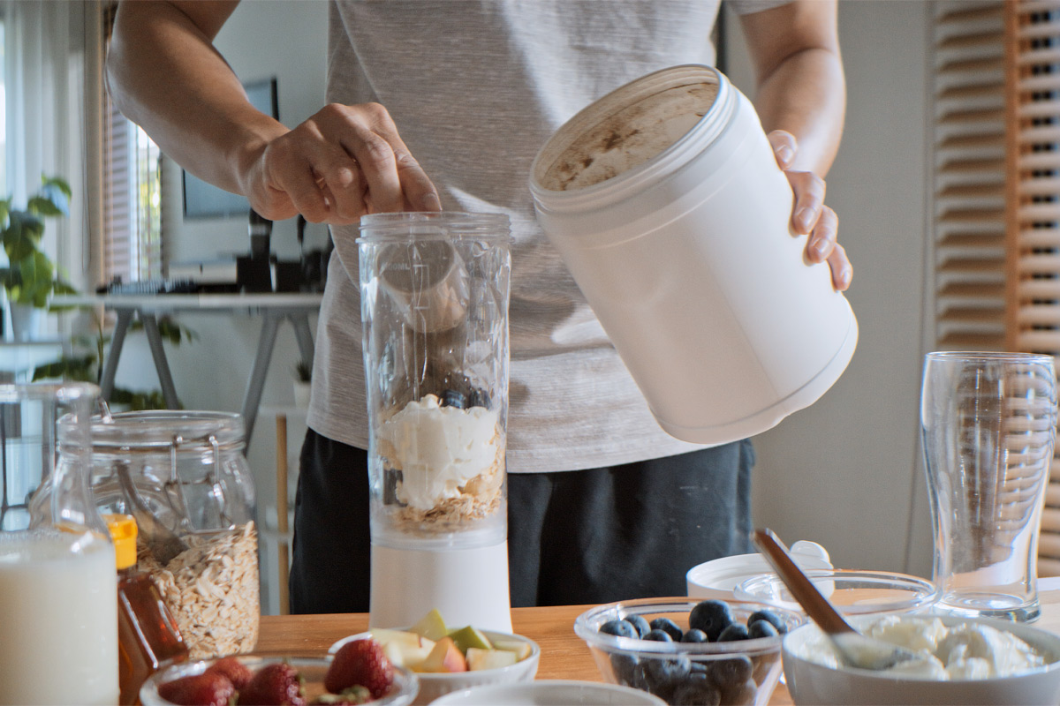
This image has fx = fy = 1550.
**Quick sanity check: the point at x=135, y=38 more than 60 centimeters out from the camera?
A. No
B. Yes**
B

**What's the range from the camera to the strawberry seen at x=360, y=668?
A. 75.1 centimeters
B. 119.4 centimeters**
A

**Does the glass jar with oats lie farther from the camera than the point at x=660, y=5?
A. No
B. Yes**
A

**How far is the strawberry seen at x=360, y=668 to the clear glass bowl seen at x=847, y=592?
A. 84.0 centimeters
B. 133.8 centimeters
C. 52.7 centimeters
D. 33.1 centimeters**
D

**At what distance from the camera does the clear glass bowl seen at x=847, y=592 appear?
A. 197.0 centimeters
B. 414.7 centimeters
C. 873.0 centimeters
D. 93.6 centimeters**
D

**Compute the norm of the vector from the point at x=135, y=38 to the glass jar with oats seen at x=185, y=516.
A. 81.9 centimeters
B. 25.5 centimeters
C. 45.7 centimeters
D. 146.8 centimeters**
C

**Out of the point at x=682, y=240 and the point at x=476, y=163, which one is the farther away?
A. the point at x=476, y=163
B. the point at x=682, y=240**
A

